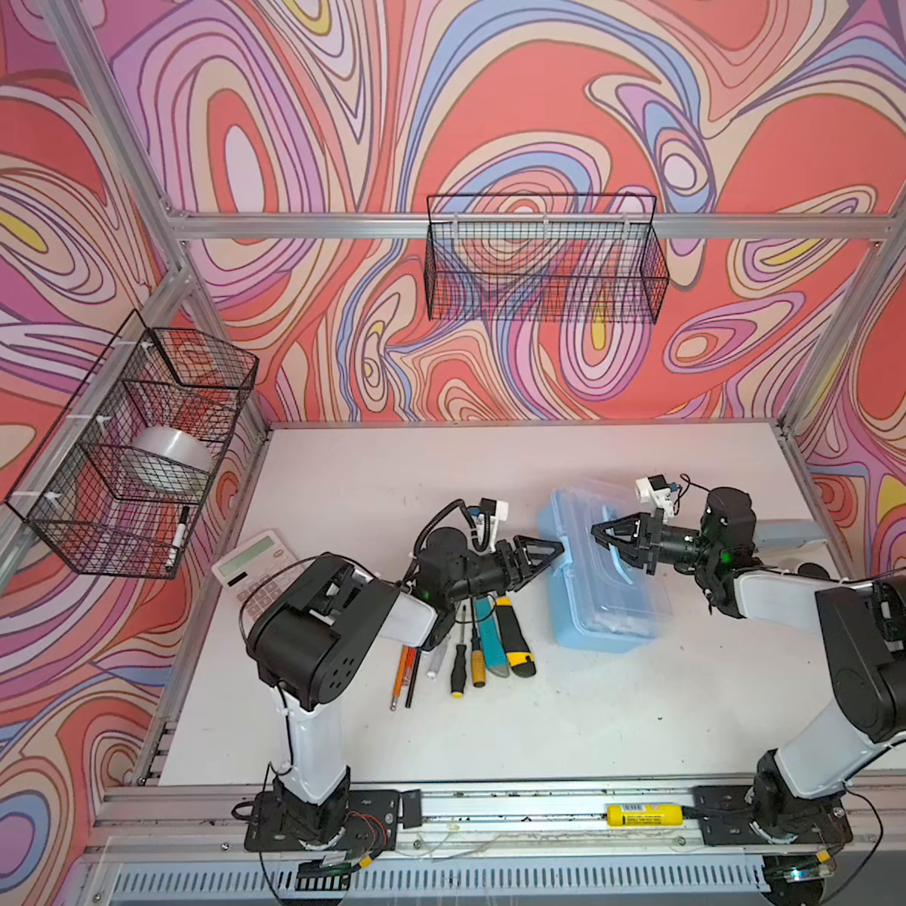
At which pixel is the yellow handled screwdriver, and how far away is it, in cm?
(479, 662), 87.4 cm
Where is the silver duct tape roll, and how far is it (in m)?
(179, 462), 0.714 m
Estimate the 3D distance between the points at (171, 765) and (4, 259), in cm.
69.8
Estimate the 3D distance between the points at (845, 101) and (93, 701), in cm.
136.6
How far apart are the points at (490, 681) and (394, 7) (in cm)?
96.5
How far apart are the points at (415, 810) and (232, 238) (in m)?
0.953
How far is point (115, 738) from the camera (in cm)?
78.8
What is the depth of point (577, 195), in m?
0.923
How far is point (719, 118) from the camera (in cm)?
83.8
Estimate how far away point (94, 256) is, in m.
0.774
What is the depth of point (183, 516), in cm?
76.0
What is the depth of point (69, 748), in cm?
70.7
